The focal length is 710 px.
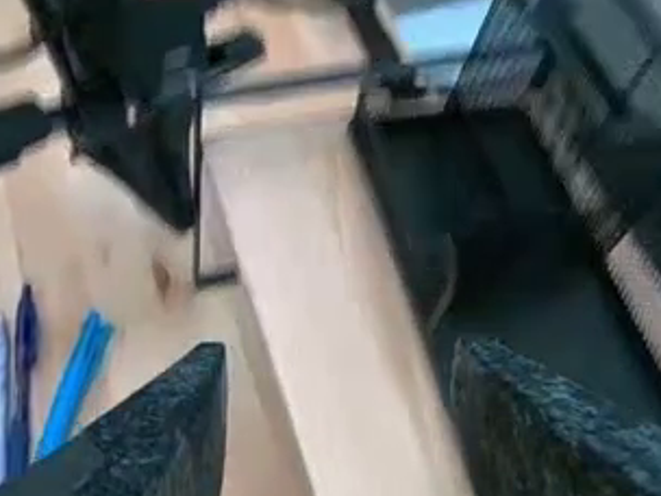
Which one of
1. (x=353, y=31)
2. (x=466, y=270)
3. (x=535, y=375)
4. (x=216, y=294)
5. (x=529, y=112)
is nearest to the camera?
(x=535, y=375)

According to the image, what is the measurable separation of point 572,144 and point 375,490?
200 mm

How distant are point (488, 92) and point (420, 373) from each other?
0.171 metres

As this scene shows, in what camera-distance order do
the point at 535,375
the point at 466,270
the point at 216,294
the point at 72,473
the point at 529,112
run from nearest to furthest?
the point at 72,473
the point at 535,375
the point at 466,270
the point at 529,112
the point at 216,294

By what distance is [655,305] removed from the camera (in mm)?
356

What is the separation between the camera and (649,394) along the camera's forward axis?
0.329m

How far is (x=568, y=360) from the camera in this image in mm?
332

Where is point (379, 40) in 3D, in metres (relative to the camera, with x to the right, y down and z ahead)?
(0.042, -0.186, 0.630)

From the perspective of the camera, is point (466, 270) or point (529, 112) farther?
point (529, 112)

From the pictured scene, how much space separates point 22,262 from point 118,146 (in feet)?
0.473

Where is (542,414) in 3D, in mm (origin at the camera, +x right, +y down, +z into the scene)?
(23, 18, 80)

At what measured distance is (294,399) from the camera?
0.295 m

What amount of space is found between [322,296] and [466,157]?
0.387ft

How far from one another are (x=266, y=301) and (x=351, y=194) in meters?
0.077

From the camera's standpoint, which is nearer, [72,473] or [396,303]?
[72,473]

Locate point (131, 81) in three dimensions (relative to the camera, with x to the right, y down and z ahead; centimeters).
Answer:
(-10.7, -8.9, 36.6)

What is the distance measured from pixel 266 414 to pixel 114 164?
18.0 centimetres

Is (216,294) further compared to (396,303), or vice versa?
(216,294)

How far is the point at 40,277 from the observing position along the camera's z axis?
18.21 inches

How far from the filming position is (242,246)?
33.3cm

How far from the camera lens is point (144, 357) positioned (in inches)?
17.51

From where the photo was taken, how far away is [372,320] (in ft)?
1.056

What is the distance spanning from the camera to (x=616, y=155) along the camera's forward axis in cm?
33.3
